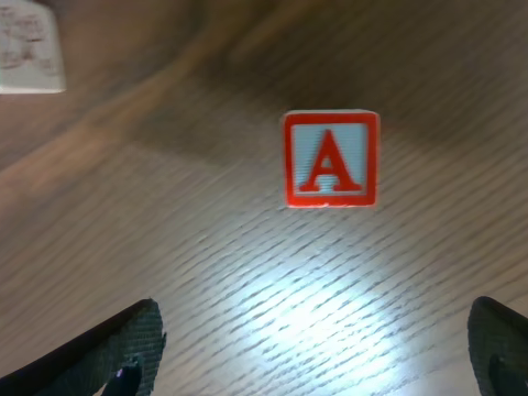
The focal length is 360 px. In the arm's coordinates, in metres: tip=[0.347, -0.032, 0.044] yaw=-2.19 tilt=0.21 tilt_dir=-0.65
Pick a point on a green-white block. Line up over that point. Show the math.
Green-white block: pixel (11, 55)
Going straight down, the gripper lands at: (309, 250)
Gap right in the picture ≈ -0.094 m
Gap up in the picture ≈ 0.073 m
Picture right, in the arm's axes = (cos(yaw), sin(yaw)) = (cos(-2.19), sin(-2.19)) = (-0.580, -0.814)
Picture up, in the arm's axes = (-sin(yaw), cos(yaw)) = (0.814, -0.580)
Move = gap right × picture right + gap up × picture up = -0.094 × (-0.580, -0.814) + 0.073 × (0.814, -0.580) = (0.114, 0.034) m
Target = tip + move = (0.347, -0.032) + (0.114, 0.034) = (0.461, 0.002) m
Length of the move = √(0.114² + 0.034²) = 0.119 m
Already lined up (within 0.02 m)? 0.119 ≥ 0.02, so no
